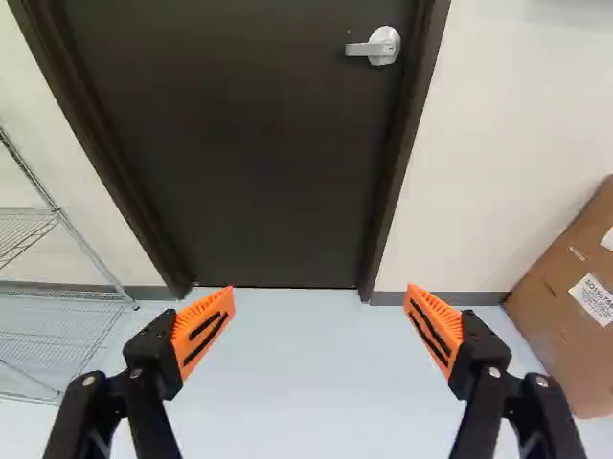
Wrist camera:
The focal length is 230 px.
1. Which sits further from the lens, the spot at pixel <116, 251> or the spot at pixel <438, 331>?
The spot at pixel <116, 251>
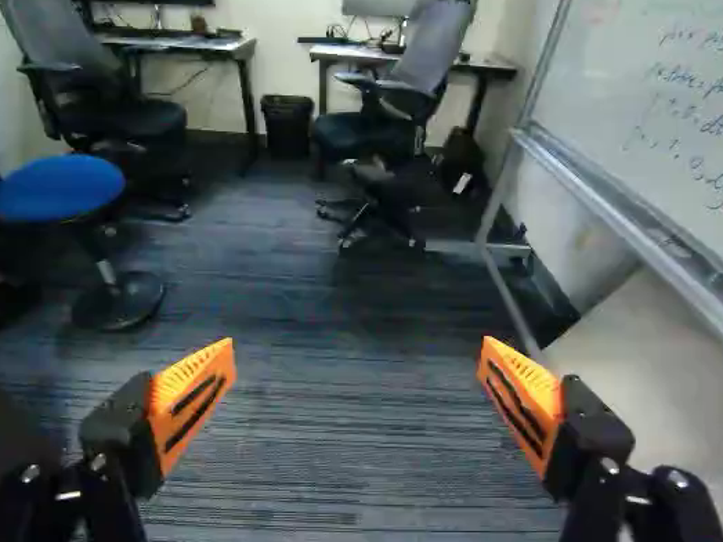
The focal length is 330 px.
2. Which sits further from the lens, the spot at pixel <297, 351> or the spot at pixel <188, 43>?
The spot at pixel <188, 43>
